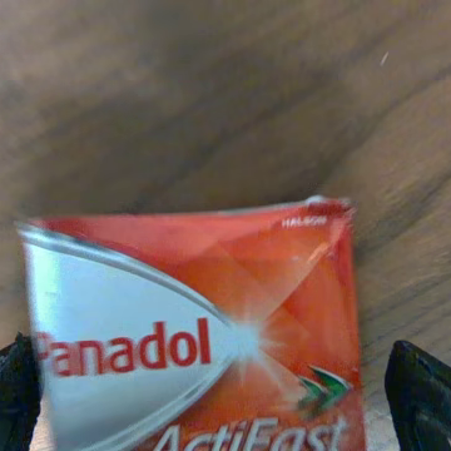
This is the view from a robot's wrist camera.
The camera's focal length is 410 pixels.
Shift needed to aim at the red Panadol packet, excluding any forward motion in cm? Round it.
=> 0 to the left, 2 up
